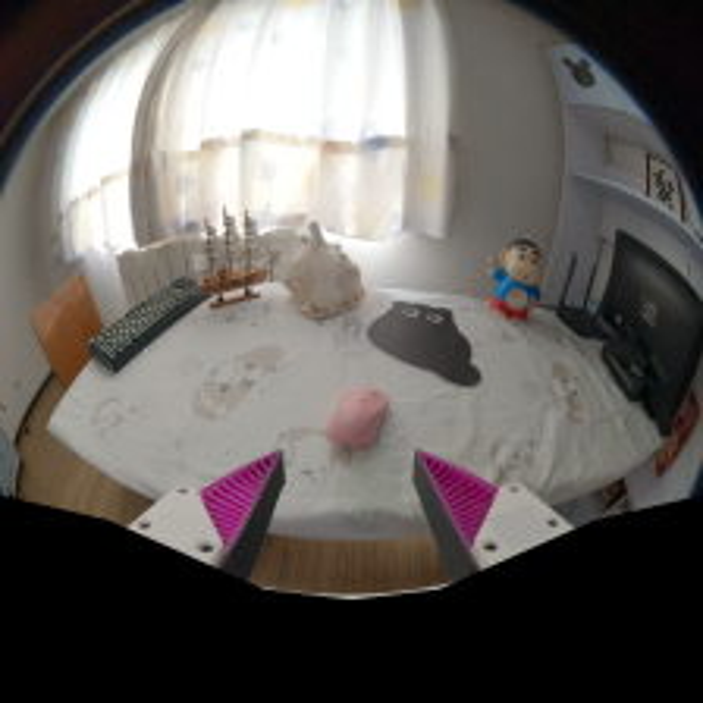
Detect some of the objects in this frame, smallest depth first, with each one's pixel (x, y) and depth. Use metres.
- pink computer mouse: [359, 415]; 0.339 m
- black keyboard: [139, 327]; 0.448 m
- dark gray mouse pad: [428, 337]; 0.561 m
- large white seashell: [321, 280]; 0.570 m
- cartoon boy figurine: [519, 277]; 0.579 m
- wooden model ship: [230, 284]; 0.589 m

